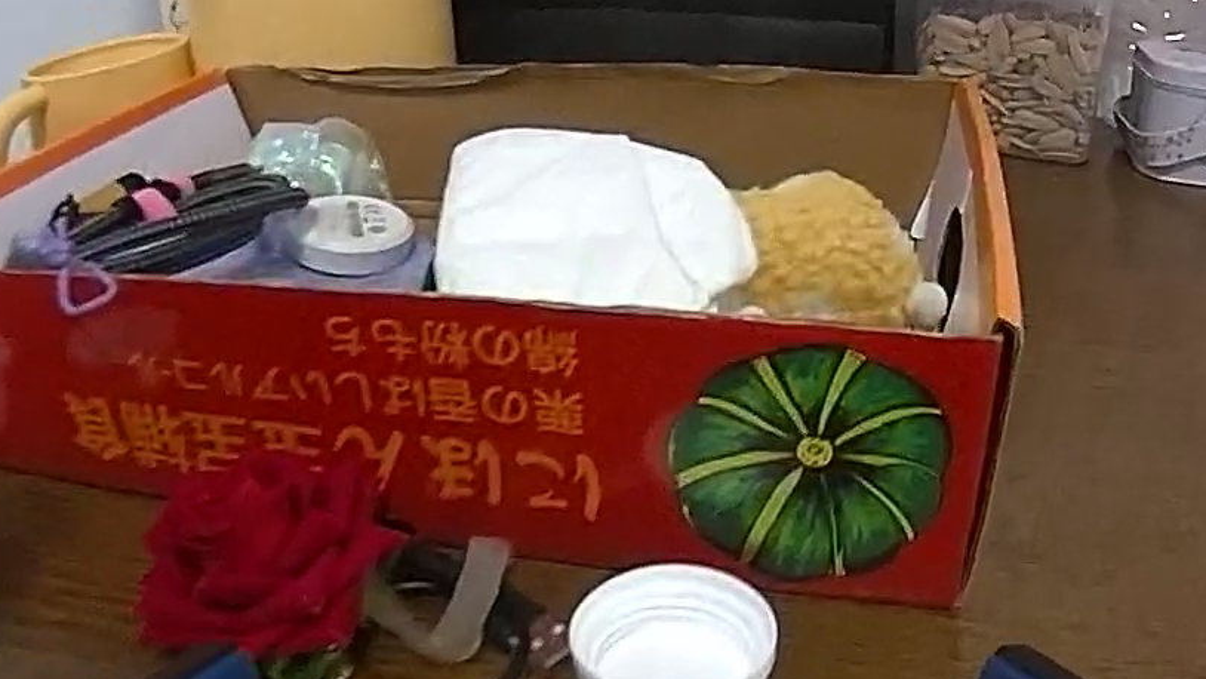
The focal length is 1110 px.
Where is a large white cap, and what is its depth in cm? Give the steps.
Pixel: (682, 653)
Edges: (573, 668), (778, 645)
Span in the image = √((778 − 573)² + (668 − 645)²) = 206 px
True span ≈ 4.1 cm
Distance from the camera = focal length × true span / span in the image = 1110 × 4.1 / 206 = 22.1 cm
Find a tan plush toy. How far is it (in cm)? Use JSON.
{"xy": [825, 243], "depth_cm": 30.8}
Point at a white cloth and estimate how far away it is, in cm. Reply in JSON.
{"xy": [590, 211], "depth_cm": 28.2}
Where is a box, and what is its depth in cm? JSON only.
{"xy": [468, 420], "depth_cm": 24.6}
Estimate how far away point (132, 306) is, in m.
0.253
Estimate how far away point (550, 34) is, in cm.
61.2
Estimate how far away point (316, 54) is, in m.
0.503
